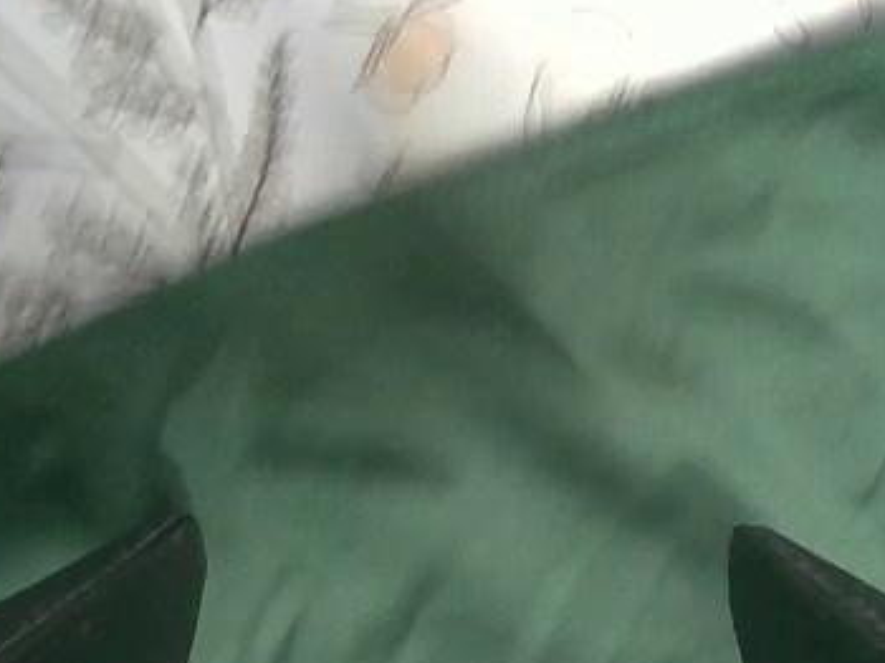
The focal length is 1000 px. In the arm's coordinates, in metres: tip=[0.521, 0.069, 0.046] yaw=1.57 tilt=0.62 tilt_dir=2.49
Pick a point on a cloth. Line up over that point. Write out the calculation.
Cloth: pixel (471, 423)
Where the gripper would land: (409, 483)
Error right in the image: about 0.011 m
Error up in the image: about 0.009 m
Image right, in the arm's axes = (cos(yaw), sin(yaw)) = (cos(1.57), sin(1.57)) = (0.001, 1.000)
Image up, in the arm's axes = (-sin(yaw), cos(yaw)) = (-1.000, 0.001)
Move = error right * image right + error up * image up = 0.011 * (0.001, 1.000) + 0.009 * (-1.000, 0.001) = (-0.009, 0.011) m
Target = tip + move = (0.521, 0.069) + (-0.009, 0.011) = (0.512, 0.080) m
Length of the move = sqrt((-0.009)^2 + 0.011^2) = 0.014 m
Lined up already (within 0.02 m)? 0.014 < 0.02, so yes
